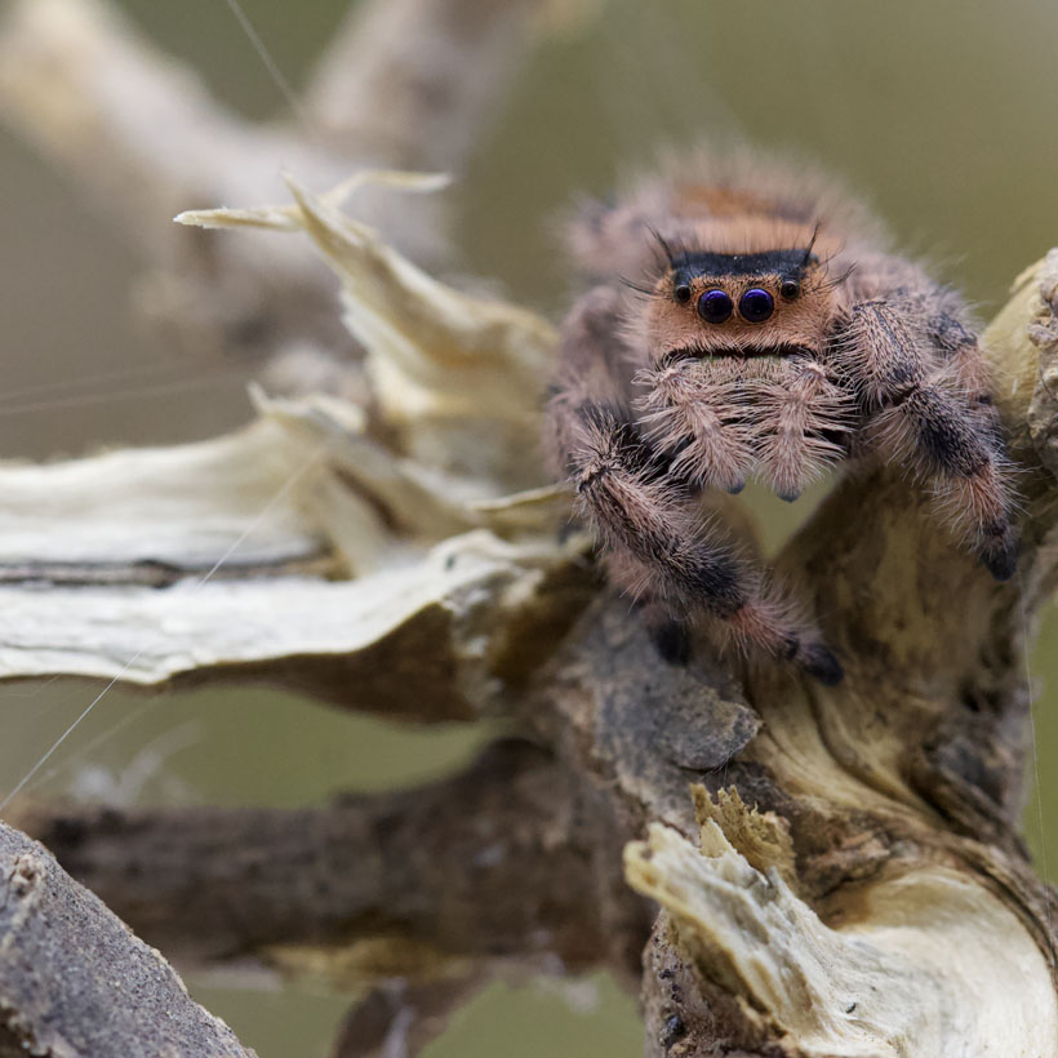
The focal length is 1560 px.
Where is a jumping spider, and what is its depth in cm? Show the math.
Position in the image: (758, 389)
Endpoints: (665, 176), (839, 679)
Apparent size = sqrt((839 - 665)^2 + (679 - 176)^2) = 532 px
Actual size: about 1.5 cm
Distance from the camera = focal length * actual size / apparent size = 1560 * 1.5 / 532 = 4.4 cm
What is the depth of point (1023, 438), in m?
0.04
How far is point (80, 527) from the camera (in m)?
0.05
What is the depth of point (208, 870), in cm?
5.6
